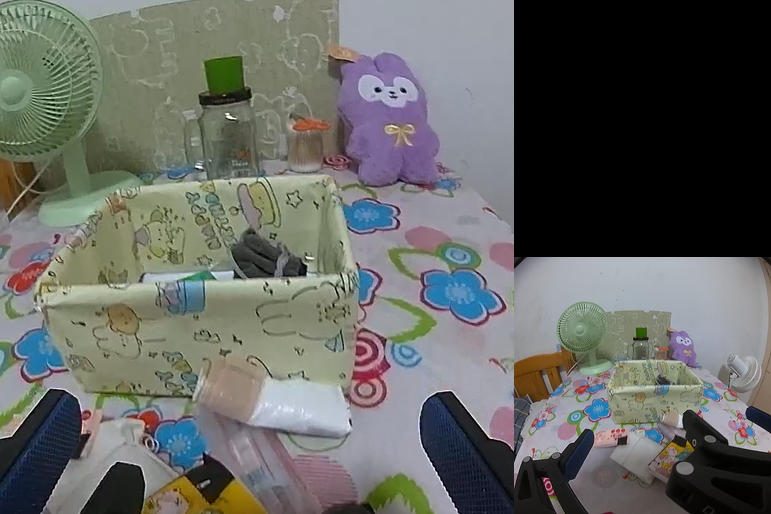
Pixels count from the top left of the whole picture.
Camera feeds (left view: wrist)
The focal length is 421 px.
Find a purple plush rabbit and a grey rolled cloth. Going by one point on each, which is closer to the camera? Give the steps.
Purple plush rabbit: pixel (386, 123), depth ≈ 53.1 cm
Grey rolled cloth: pixel (267, 260), depth ≈ 33.3 cm
Depths: 33.3 < 53.1
Closer to the camera: grey rolled cloth
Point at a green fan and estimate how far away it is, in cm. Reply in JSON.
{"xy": [25, 96], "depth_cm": 41.1}
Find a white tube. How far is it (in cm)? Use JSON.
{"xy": [274, 399], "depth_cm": 23.9}
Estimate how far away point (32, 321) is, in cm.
37.3
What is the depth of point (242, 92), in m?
0.509
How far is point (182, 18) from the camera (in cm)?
56.5
